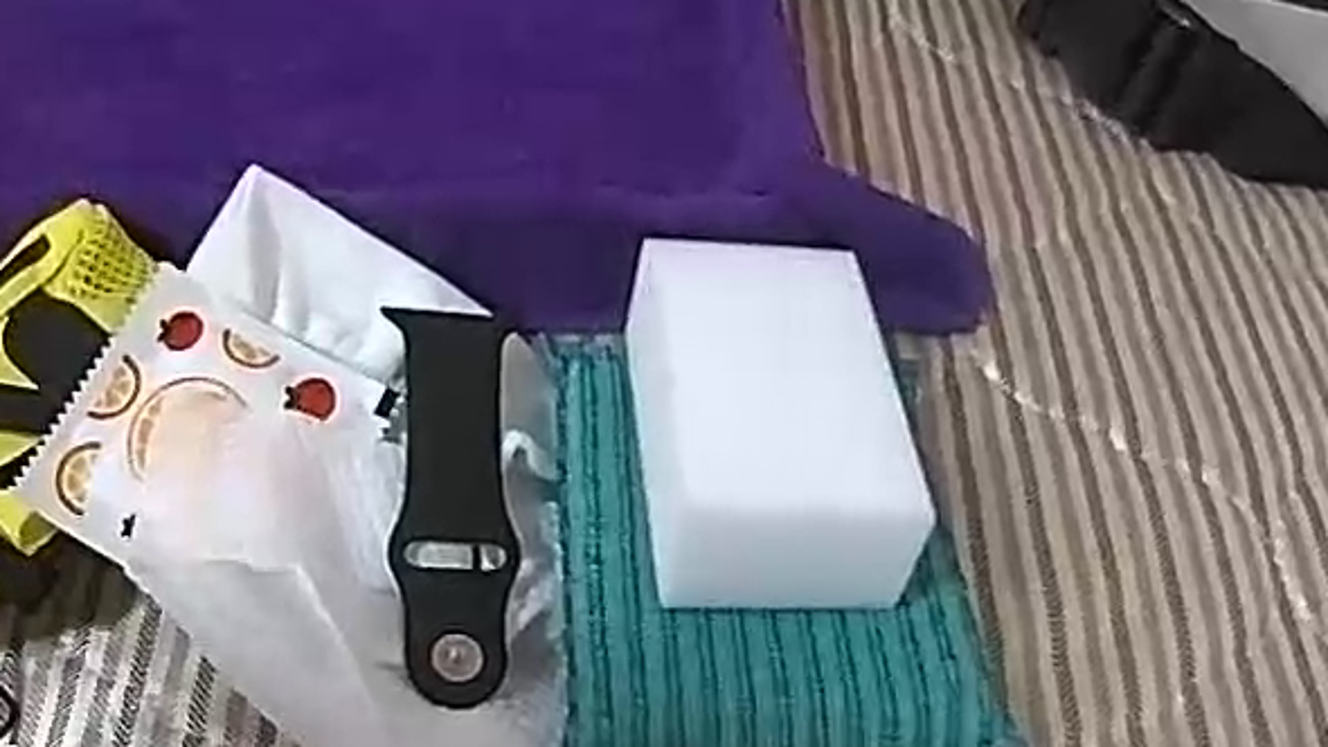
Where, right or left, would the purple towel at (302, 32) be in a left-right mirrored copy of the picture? Right
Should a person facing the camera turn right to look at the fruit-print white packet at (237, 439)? Yes
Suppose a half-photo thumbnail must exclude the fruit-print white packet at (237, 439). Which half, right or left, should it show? Right
